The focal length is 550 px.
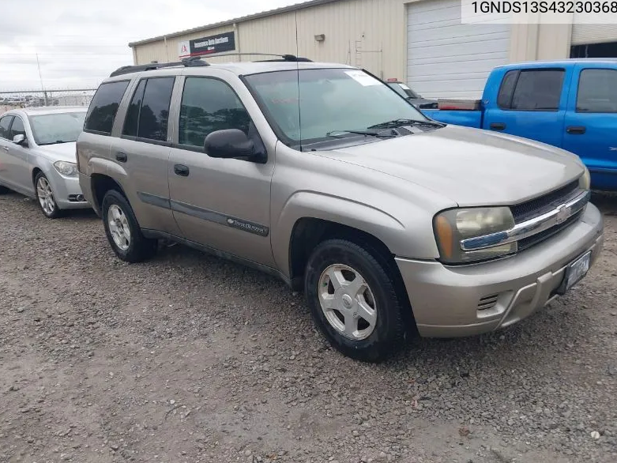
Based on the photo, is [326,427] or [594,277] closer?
[326,427]

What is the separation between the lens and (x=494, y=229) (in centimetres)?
281

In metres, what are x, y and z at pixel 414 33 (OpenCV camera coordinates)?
(2.92, -5.46, 15.25)

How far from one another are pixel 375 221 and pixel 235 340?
147 centimetres

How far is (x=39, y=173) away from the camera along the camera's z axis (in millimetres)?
7796

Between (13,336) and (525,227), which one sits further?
(13,336)

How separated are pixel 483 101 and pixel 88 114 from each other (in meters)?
4.77

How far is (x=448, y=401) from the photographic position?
3003mm

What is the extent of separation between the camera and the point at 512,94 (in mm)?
6879

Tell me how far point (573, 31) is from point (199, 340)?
39.3 feet

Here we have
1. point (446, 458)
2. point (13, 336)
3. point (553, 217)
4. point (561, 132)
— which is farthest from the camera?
point (561, 132)

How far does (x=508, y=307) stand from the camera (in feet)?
9.31

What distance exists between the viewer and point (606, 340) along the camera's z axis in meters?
3.45

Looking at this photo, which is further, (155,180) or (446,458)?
(155,180)

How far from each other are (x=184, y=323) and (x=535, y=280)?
8.16ft

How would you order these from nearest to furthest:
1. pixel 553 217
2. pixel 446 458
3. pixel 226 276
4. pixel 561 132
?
pixel 446 458, pixel 553 217, pixel 226 276, pixel 561 132

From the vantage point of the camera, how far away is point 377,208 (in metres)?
2.96

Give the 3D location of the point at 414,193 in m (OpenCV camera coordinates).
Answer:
(0.55, -0.20, 2.88)

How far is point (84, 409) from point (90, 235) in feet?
13.2

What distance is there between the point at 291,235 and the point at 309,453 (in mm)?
1350

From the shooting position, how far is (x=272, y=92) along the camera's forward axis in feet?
12.9

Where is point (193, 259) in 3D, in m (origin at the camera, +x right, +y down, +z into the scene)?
(-1.14, 0.28, 5.48)

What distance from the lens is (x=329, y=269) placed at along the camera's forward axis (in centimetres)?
335
